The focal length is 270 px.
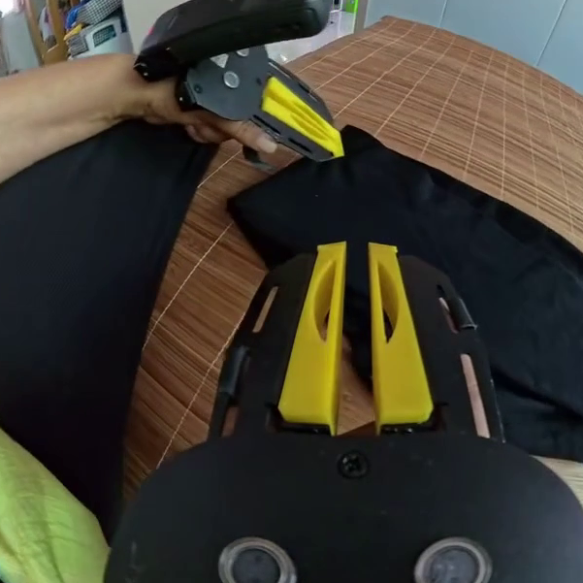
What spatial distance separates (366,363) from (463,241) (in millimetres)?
152

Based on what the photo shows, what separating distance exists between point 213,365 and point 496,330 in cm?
24.3

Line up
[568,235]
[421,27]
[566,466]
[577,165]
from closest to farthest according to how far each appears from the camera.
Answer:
[566,466]
[568,235]
[577,165]
[421,27]

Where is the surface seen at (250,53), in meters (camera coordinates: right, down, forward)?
(-0.045, -0.183, 0.166)

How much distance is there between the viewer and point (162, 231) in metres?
0.27

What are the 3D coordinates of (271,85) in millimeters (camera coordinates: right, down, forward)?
(-27, -167, 187)

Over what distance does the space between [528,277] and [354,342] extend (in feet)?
0.61

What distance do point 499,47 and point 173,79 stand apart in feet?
5.15

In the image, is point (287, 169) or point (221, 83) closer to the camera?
point (221, 83)

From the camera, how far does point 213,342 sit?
0.766 feet

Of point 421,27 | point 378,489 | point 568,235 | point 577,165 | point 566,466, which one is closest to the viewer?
point 378,489

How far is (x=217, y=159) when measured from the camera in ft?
1.05

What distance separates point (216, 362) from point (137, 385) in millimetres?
86

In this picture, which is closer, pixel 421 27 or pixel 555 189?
pixel 555 189

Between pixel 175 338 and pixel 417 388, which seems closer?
pixel 417 388

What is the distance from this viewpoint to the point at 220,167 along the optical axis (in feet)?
1.03

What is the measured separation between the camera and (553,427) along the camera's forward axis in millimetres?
143

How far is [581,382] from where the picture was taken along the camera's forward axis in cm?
14.6

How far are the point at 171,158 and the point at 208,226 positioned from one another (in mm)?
93

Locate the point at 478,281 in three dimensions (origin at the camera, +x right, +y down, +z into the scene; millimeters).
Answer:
(167, -6, 205)

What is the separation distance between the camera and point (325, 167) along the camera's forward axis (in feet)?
0.90

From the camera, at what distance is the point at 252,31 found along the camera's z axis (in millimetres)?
107

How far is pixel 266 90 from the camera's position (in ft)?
0.61
